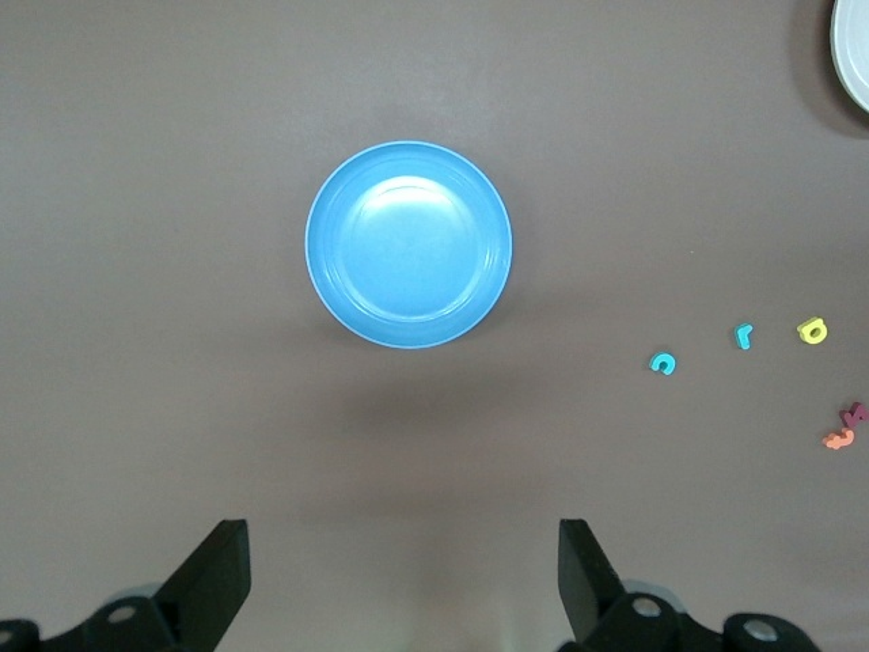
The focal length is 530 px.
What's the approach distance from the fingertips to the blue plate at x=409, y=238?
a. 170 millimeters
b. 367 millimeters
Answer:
b. 367 millimeters
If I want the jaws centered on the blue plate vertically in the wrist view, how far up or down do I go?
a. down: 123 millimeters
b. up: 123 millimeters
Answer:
b. up: 123 millimeters
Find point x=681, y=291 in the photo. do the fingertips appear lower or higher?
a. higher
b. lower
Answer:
b. lower
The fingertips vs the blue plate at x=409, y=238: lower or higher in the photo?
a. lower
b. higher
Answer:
a. lower
